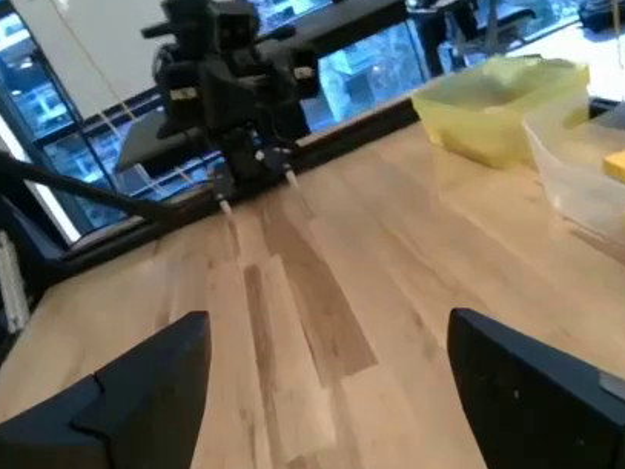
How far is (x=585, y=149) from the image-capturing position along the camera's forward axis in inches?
19.91

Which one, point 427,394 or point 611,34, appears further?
point 611,34

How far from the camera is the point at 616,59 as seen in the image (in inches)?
121.85

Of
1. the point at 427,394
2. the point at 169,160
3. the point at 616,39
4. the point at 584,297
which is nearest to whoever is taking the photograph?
the point at 427,394

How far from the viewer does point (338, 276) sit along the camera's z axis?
0.471 metres

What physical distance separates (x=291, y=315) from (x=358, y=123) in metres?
0.464

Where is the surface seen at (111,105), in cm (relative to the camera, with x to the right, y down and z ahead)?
(-121.0, -77.4, 292.7)

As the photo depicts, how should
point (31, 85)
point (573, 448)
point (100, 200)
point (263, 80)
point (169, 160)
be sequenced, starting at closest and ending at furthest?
point (573, 448), point (263, 80), point (100, 200), point (169, 160), point (31, 85)

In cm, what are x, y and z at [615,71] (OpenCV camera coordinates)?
(172.3, -93.0, 293.6)

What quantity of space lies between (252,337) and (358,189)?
26.9 centimetres

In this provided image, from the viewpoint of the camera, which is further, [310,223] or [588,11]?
[588,11]

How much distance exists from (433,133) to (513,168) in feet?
0.457

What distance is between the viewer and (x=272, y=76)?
57.2 centimetres

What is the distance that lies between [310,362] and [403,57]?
2907 mm

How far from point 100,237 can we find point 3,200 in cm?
15.3

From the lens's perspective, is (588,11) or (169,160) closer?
(169,160)

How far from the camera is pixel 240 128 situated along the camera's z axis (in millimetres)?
713

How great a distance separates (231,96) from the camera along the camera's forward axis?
553 millimetres

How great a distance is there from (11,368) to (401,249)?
0.463 meters

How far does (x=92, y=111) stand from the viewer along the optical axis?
2936 mm

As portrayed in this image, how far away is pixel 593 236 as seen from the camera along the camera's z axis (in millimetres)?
388

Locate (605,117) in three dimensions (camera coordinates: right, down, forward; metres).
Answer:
(0.301, -0.120, 0.527)

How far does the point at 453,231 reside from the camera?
18.33 inches
